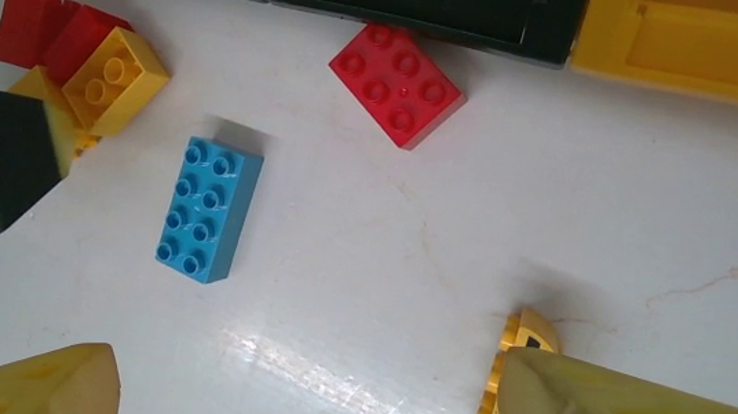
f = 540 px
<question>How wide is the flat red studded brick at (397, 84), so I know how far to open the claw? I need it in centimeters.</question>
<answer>3.2</answer>
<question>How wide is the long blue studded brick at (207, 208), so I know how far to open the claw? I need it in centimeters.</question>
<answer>3.7</answer>
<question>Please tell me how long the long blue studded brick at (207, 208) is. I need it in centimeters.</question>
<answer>6.4</answer>
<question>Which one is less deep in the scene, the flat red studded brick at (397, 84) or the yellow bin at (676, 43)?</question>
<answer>yellow bin</answer>
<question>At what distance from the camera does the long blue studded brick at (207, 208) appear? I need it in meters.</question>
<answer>0.246</answer>
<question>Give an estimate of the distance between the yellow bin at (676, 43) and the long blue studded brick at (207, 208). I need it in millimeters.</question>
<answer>185</answer>
